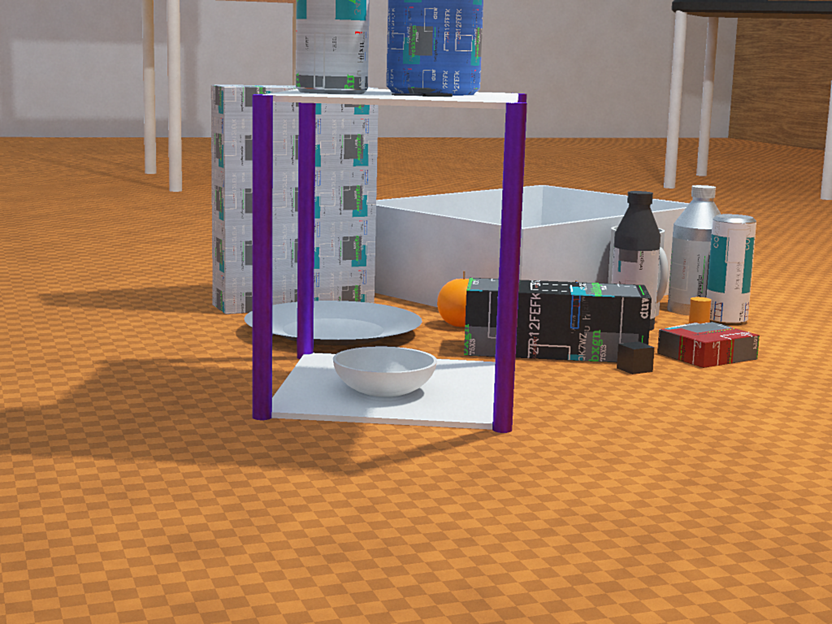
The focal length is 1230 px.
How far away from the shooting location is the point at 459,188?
9.734 feet

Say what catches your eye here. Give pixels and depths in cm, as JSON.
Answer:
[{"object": "box", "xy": [334, 199], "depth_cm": 155.3}]

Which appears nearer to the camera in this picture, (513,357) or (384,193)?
(513,357)

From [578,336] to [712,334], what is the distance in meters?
0.154

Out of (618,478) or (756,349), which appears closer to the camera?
(618,478)

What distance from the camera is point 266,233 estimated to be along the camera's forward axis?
1.067 m

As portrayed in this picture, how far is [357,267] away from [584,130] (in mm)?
3374

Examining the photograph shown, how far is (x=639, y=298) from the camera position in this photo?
1324 mm

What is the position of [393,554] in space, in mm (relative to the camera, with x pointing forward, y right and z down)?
(819, -15, 161)

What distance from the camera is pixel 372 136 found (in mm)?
1558

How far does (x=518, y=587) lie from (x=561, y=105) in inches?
162.59

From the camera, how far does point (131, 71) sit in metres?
4.178

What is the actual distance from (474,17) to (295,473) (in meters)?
0.458

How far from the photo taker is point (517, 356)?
1.348 metres

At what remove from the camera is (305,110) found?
126.1 cm

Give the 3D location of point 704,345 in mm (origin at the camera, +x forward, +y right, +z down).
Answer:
(1323, 309, 36)

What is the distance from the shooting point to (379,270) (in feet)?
5.480

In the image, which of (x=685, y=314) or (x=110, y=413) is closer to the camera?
(x=110, y=413)
